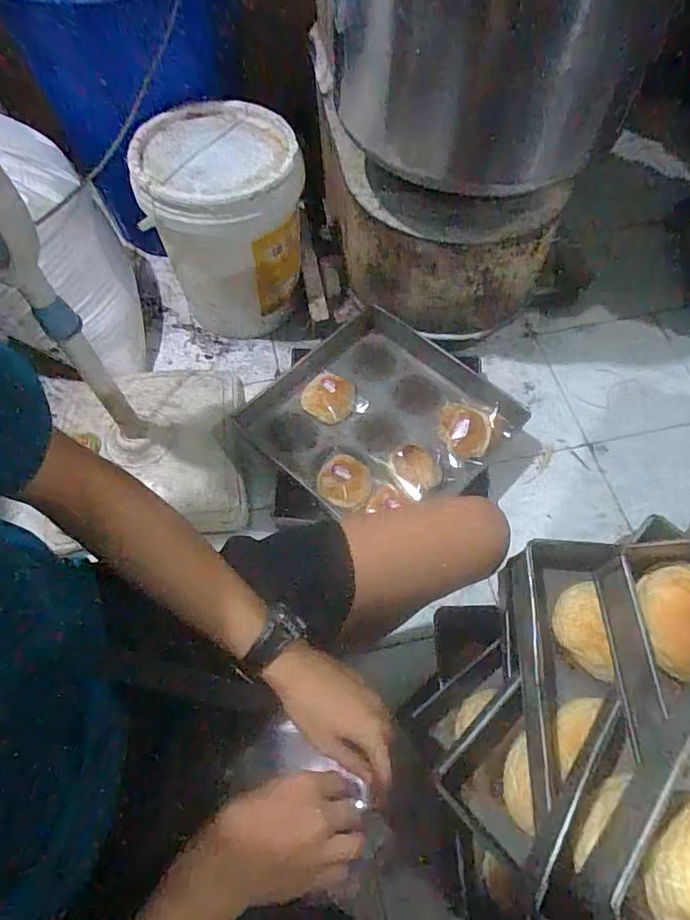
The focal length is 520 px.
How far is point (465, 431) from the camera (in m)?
0.987
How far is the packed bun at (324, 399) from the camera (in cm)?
104.6
